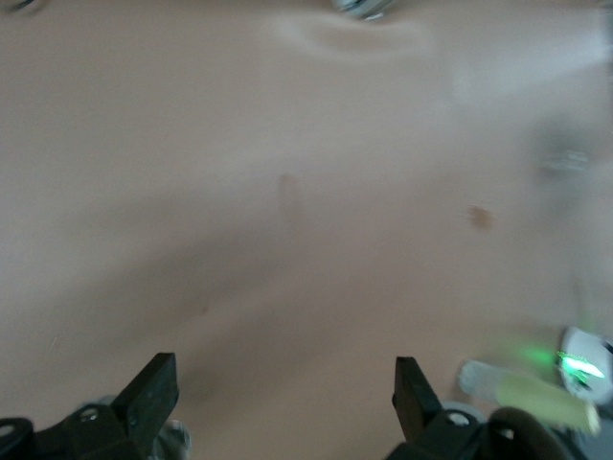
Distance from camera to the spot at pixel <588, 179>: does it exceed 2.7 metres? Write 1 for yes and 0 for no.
0

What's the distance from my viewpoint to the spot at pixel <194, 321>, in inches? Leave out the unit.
19.1

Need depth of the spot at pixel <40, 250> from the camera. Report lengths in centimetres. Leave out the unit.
39.6

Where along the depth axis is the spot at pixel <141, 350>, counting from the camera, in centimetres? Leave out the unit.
45.1

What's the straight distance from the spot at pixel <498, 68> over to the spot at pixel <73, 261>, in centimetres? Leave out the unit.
96.4

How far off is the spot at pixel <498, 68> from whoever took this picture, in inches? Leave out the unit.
34.9

